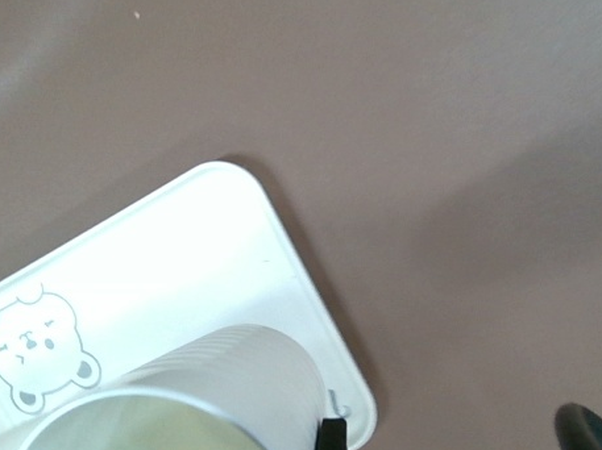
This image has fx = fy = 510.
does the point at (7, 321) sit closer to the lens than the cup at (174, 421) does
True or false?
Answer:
False.
